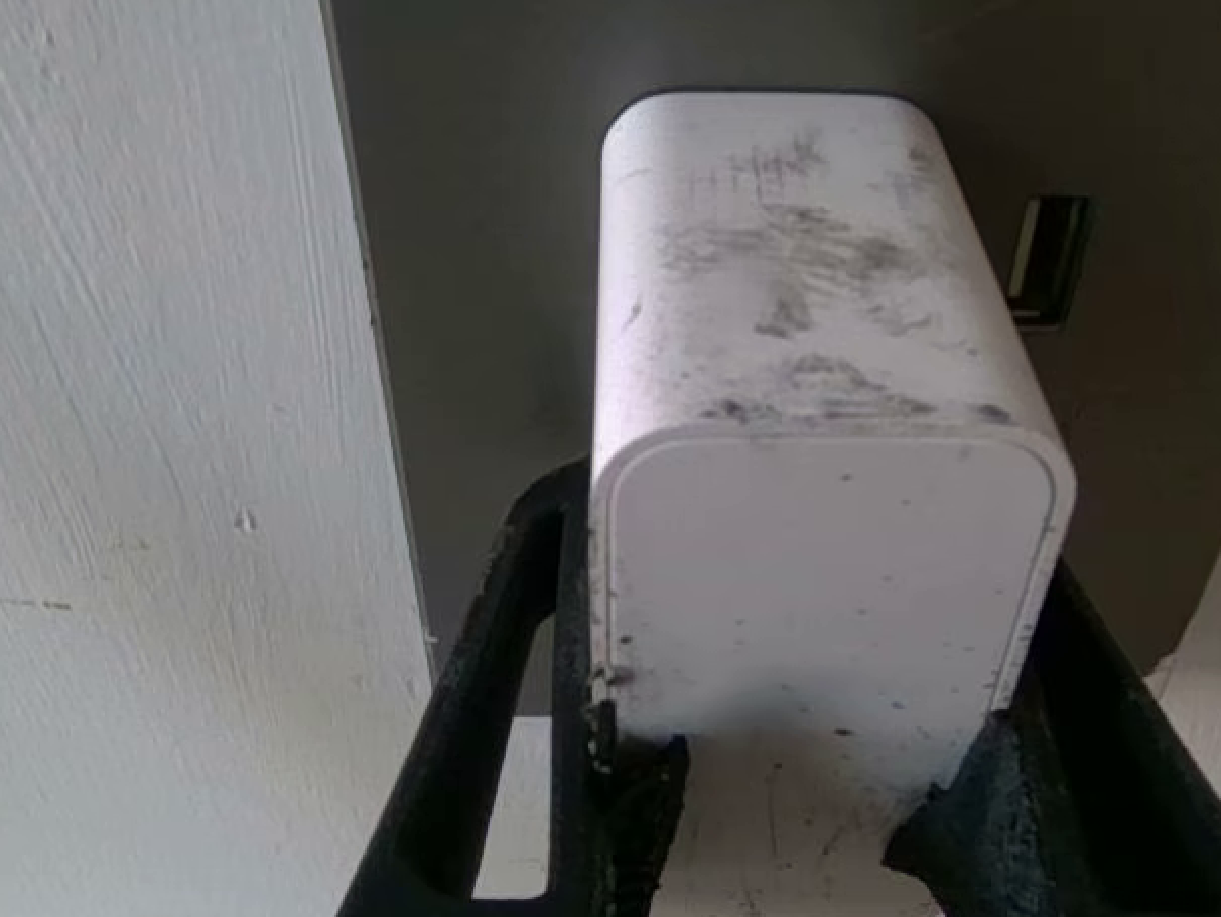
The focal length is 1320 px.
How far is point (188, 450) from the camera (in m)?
0.14
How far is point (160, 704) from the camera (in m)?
0.17
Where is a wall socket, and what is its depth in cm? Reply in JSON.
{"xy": [1149, 57], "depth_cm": 10.4}
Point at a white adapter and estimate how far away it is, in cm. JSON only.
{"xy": [827, 454], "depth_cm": 8.1}
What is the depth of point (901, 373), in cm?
8.4
